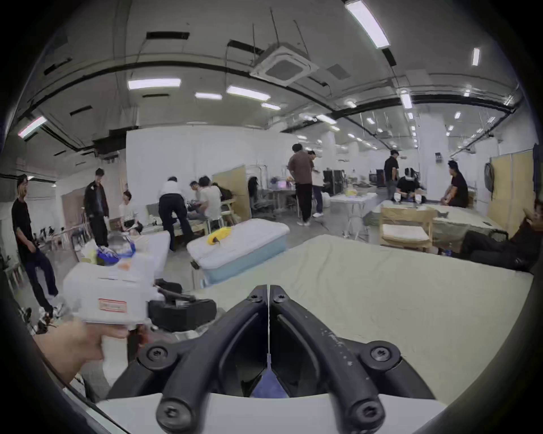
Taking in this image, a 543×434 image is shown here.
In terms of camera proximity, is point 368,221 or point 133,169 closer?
point 368,221

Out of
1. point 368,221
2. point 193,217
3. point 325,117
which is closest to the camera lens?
point 368,221

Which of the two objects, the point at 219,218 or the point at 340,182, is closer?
the point at 219,218

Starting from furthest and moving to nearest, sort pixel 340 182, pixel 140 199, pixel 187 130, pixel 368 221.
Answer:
pixel 340 182
pixel 187 130
pixel 140 199
pixel 368 221

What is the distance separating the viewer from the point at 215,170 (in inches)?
183.02

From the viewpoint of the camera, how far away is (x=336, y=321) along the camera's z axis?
0.457 meters

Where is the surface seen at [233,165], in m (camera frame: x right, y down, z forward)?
(-1.256, -1.692, 4.972)

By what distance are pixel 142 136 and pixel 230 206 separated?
3620 millimetres

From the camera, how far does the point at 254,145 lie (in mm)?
5480

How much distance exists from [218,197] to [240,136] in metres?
3.418

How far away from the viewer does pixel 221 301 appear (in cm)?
62.5

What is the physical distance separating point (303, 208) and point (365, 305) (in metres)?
2.980

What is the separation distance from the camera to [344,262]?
0.830 meters

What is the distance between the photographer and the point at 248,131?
5380 millimetres

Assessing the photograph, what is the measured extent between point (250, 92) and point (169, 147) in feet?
9.110

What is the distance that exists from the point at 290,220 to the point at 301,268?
10.068 feet

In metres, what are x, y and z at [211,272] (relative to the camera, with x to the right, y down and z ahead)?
(-0.302, 0.275, 0.743)

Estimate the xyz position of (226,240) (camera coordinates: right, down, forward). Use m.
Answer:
(-0.288, 0.142, 0.982)

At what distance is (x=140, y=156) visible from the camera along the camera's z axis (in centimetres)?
338.4

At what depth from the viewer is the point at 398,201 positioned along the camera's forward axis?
2.158 metres

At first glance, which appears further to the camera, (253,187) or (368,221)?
(253,187)

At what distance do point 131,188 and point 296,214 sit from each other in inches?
187.98

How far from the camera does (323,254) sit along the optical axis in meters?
0.966
